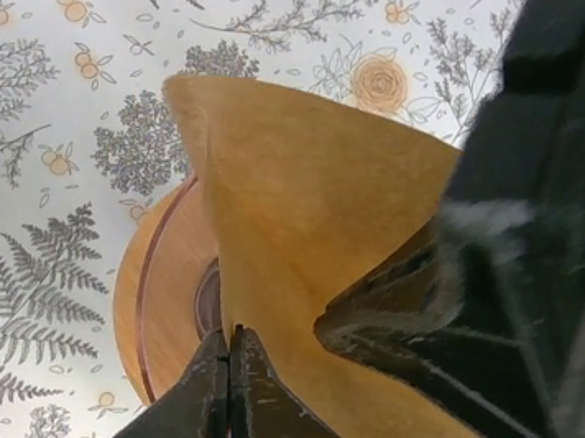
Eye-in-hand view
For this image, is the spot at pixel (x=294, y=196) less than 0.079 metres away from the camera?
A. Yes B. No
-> B. No
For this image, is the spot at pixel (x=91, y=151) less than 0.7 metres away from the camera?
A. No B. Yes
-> B. Yes
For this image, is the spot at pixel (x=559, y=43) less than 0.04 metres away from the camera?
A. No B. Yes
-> A. No
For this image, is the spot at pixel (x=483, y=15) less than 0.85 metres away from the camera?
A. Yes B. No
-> A. Yes
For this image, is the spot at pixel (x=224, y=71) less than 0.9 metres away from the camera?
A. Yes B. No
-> A. Yes
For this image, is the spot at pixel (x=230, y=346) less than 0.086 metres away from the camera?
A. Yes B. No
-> B. No
